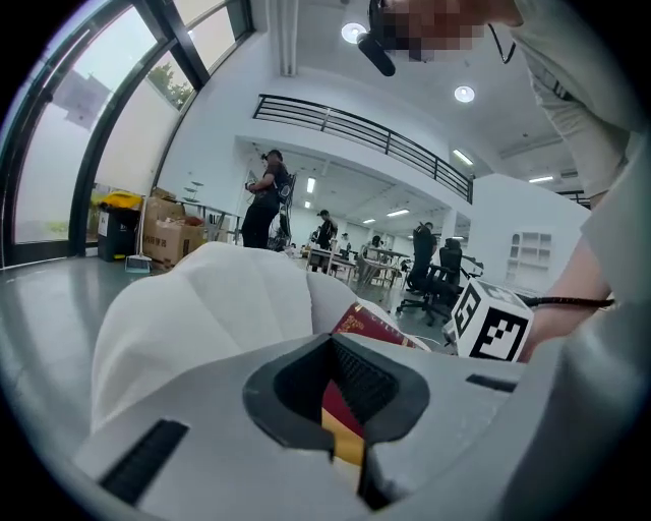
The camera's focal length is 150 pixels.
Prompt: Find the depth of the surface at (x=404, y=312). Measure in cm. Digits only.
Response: 177

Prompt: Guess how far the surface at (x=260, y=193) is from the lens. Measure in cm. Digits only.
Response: 172

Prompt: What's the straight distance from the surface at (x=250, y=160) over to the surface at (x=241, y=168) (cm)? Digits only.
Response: 54

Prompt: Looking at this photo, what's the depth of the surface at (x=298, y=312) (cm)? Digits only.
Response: 47

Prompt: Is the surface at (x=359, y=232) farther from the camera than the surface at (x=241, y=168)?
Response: Yes.

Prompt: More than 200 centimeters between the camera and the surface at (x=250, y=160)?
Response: Yes.

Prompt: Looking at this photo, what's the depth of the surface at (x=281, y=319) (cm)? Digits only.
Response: 38

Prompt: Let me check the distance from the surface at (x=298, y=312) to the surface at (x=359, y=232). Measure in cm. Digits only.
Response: 678

